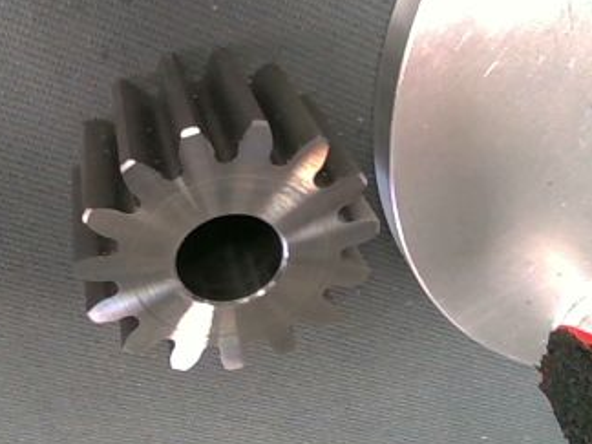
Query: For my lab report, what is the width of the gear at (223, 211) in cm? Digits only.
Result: 4.1
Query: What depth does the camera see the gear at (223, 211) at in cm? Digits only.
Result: 9.4
